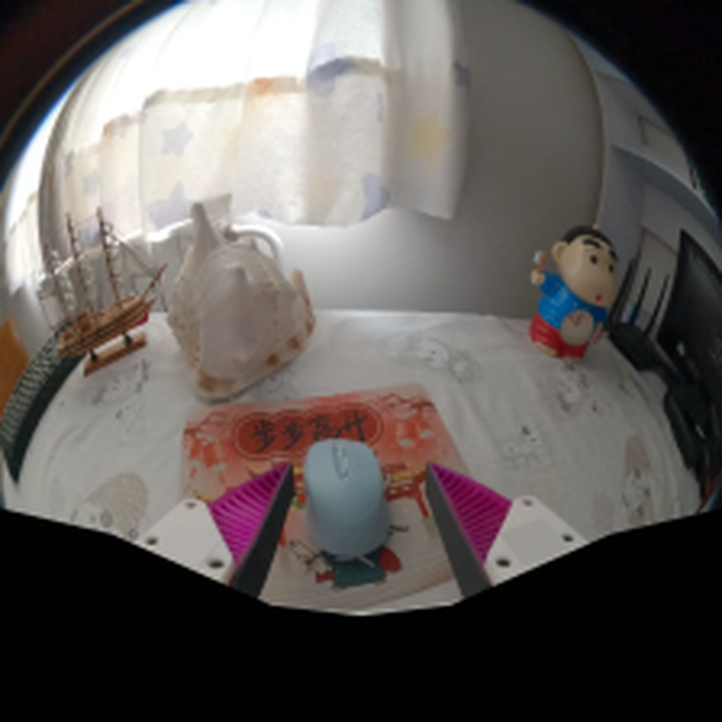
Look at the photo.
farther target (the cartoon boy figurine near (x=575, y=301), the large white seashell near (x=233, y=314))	cartoon boy figurine
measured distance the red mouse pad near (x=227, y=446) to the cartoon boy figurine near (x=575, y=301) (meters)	0.48
